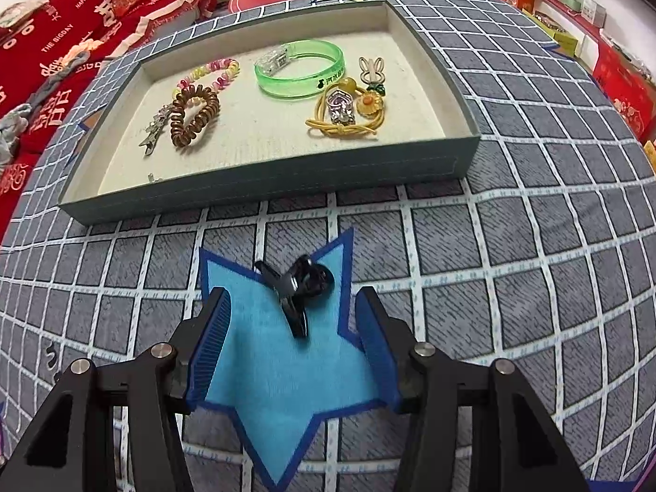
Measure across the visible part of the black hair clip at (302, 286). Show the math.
Actual span ≈ 2.8 cm
Edges: (279, 300), (330, 271)
Span in the image = √((330 − 279)² + (300 − 271)²) = 59 px
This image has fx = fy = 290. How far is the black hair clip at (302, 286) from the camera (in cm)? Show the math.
Depth = focal length × actual span ÷ span in the image = 290 × 2.8 ÷ 59 = 13.8 cm
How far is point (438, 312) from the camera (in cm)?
11.6
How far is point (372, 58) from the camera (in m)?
0.218
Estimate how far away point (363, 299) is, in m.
0.111
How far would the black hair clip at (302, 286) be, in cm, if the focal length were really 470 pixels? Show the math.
Depth = focal length × actual span ÷ span in the image = 470 × 2.8 ÷ 59 = 22.3 cm
